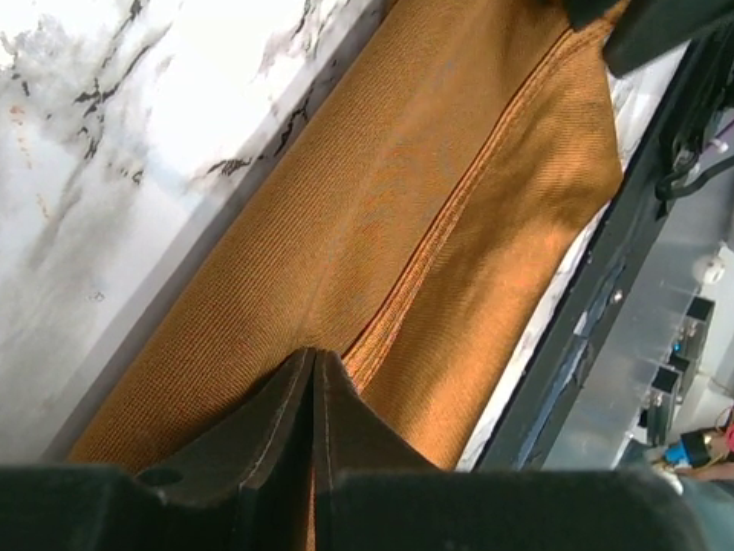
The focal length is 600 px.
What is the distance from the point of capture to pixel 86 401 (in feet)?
0.34

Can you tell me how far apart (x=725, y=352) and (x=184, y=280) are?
95.68 inches

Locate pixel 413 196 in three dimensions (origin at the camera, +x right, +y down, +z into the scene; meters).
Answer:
(0.013, -0.022, 0.166)

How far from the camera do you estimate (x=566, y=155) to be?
0.773ft

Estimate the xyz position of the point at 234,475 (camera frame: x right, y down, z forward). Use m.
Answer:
(-0.016, 0.024, 0.071)

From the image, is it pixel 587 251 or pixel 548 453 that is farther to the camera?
pixel 548 453

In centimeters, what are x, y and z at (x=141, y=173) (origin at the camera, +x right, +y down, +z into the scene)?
(-3.8, -1.7, 9.9)

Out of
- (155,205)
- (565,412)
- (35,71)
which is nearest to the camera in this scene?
(35,71)

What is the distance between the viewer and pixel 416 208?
170 millimetres

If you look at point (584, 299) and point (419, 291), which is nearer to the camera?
point (419, 291)

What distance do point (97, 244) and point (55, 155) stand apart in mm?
16

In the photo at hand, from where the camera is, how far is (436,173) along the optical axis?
0.17 m

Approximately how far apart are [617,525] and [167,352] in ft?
0.30

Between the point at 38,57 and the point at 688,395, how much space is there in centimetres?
110.7

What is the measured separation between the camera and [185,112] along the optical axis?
10.2 cm

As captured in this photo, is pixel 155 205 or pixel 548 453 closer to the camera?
pixel 155 205

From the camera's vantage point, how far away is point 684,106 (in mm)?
385

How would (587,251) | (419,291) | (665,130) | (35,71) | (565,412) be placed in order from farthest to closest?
1. (565,412)
2. (665,130)
3. (587,251)
4. (419,291)
5. (35,71)

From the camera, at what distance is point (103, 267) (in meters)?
0.10

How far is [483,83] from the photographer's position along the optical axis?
6.96 inches

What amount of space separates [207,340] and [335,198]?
1.56 inches

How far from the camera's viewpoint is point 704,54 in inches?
15.07

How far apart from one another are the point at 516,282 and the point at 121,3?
0.18m
